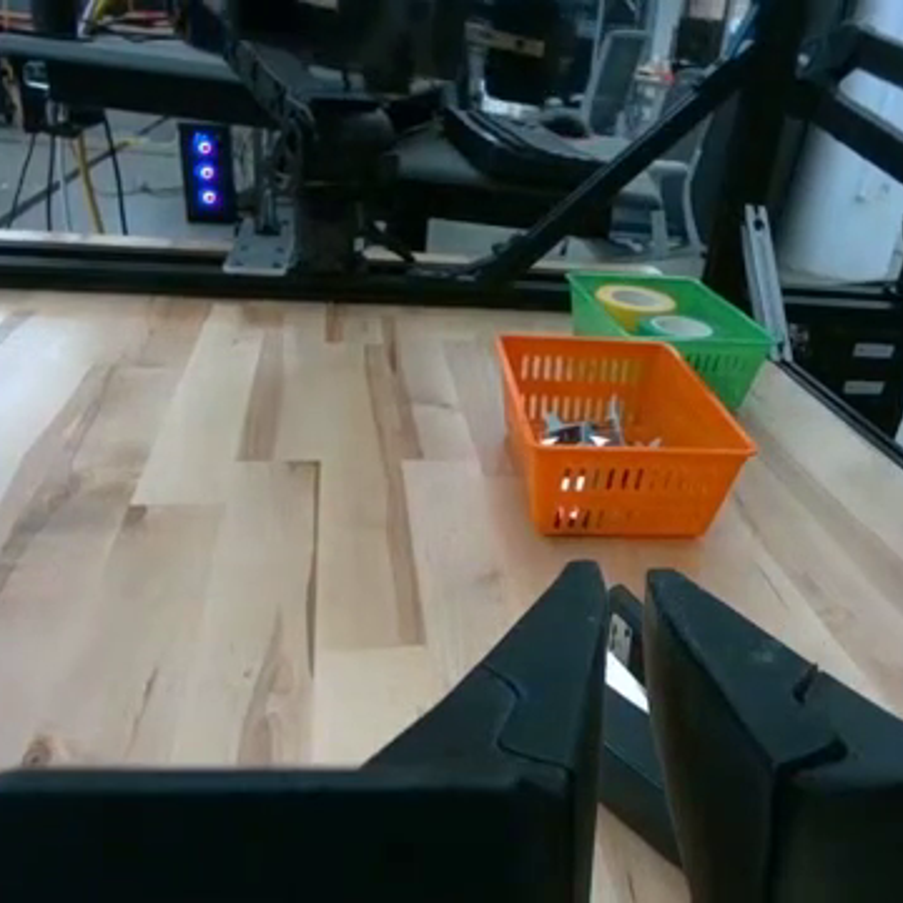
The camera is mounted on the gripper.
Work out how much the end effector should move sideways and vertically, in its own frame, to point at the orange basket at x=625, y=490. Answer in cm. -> Right 2.4 cm, then down 9.1 cm.
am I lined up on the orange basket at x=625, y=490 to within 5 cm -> No.
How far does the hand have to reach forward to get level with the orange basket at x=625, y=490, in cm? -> 26.4 cm.
